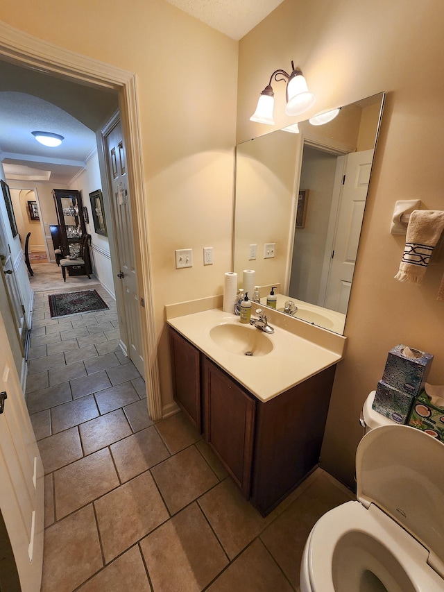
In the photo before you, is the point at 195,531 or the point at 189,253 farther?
the point at 189,253

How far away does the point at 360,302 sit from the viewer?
1140 millimetres

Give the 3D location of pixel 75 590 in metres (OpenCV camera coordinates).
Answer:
(-0.60, 1.21, 1.00)

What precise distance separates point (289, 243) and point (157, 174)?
881 millimetres

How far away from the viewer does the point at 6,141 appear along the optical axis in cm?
383

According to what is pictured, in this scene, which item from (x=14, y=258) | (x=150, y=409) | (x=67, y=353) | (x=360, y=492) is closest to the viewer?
(x=360, y=492)

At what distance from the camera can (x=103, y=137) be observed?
212 cm

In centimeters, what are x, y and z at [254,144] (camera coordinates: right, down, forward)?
(21, -97, 156)

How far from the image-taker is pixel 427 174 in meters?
0.88

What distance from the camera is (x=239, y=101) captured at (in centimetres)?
159

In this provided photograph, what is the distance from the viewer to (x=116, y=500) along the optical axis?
133 centimetres

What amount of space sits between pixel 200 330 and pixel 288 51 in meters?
1.56

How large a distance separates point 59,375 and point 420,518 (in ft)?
8.87

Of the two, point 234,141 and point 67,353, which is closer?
point 234,141

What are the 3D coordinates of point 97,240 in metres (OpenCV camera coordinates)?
(-2.54, -1.13, 4.99)

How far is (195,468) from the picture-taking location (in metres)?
1.50

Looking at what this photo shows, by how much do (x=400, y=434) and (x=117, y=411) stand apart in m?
1.87

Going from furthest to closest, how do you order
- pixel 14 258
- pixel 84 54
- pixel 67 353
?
pixel 14 258, pixel 67 353, pixel 84 54

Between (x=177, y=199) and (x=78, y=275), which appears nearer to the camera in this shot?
(x=177, y=199)

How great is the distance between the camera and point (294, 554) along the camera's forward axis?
3.67 feet

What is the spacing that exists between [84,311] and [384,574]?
4.10 meters

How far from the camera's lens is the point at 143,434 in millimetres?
1735

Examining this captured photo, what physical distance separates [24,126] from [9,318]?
2663mm
